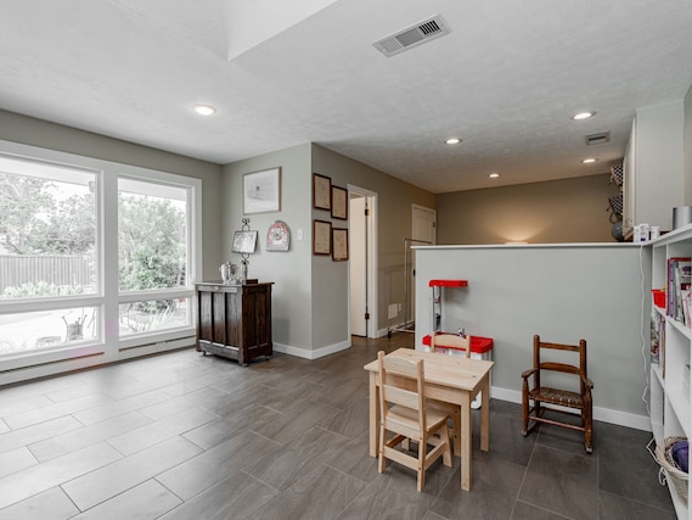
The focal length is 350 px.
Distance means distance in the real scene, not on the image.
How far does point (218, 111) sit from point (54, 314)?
2.85 metres

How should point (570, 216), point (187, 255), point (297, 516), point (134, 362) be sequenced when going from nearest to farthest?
point (297, 516) < point (134, 362) < point (187, 255) < point (570, 216)

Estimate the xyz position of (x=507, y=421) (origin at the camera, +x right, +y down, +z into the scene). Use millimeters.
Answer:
(1239, 1239, 2697)

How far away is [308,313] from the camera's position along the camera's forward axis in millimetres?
4359

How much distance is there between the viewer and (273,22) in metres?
2.20

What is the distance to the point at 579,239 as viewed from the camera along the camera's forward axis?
5981 mm

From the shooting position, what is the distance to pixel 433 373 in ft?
6.76

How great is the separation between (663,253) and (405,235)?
413 cm

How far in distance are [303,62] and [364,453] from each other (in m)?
2.69

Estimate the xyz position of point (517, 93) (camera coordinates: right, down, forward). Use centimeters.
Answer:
(146, -142, 299)

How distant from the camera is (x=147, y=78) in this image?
108 inches

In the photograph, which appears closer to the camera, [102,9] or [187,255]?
[102,9]

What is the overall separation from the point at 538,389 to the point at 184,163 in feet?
16.1

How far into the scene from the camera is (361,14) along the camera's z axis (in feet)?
6.53

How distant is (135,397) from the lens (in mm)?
3114

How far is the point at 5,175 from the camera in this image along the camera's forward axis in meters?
3.47

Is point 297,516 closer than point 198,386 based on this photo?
Yes

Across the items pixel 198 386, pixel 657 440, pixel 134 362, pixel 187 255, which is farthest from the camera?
pixel 187 255

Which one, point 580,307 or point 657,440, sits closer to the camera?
point 657,440

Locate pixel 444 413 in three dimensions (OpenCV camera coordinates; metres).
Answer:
(0.59, 0.91, 2.10)

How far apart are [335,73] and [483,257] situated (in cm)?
202

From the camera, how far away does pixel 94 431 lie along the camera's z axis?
98.6 inches

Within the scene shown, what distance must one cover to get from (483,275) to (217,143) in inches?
136
